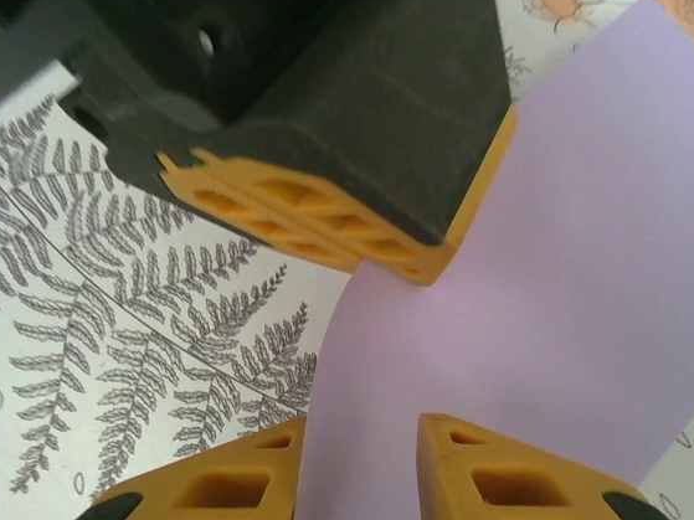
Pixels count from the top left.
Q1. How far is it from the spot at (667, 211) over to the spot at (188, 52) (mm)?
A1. 149 millimetres.

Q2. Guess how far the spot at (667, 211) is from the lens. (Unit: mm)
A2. 145 millimetres.

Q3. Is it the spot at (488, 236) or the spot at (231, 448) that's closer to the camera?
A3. The spot at (231, 448).

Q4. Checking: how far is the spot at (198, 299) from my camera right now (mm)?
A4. 141 millimetres.

